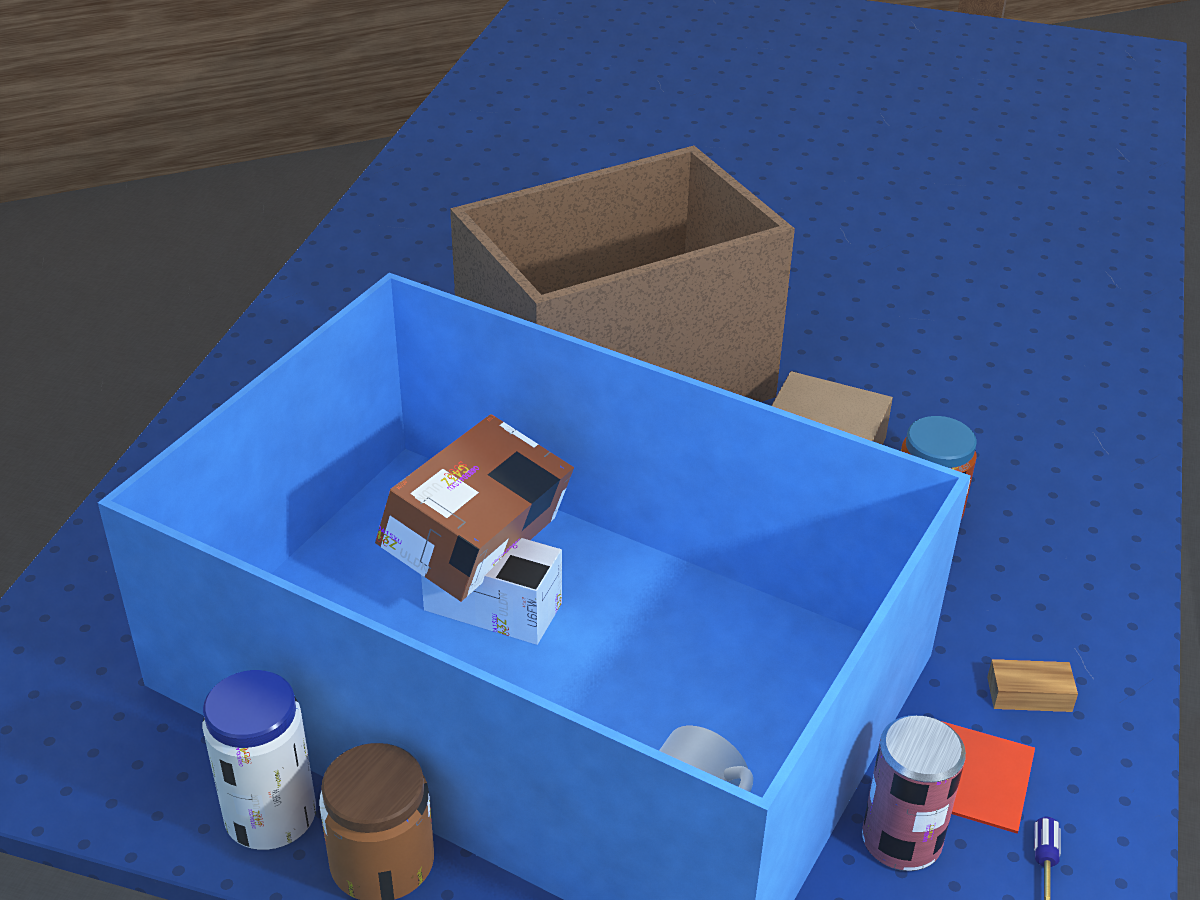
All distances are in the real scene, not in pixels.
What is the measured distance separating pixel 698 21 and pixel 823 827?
1621mm

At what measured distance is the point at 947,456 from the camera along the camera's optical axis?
1503 mm

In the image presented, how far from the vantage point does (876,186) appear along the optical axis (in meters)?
2.104

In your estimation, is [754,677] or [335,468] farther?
[335,468]

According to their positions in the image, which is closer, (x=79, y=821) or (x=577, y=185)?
(x=79, y=821)

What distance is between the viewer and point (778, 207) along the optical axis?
6.747 ft

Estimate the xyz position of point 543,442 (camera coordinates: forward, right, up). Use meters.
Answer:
(1.532, -0.056, 0.007)

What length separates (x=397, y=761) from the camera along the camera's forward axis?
3.928 ft

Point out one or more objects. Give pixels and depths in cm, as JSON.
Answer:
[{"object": "block", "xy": [1032, 685], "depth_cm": 137.4}, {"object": "screwdriver", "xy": [1047, 848], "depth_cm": 124.5}]

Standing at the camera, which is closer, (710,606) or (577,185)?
(710,606)

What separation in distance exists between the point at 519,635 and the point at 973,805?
43.2 centimetres

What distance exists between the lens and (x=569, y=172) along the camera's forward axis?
6.958ft

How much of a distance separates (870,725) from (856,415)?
0.440 m

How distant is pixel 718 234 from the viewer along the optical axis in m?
1.718

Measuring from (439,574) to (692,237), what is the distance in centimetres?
58.9

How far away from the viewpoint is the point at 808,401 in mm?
1636

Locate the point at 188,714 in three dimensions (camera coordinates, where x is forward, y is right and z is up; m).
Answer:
(1.365, -0.365, -0.235)

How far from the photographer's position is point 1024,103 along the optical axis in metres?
2.301
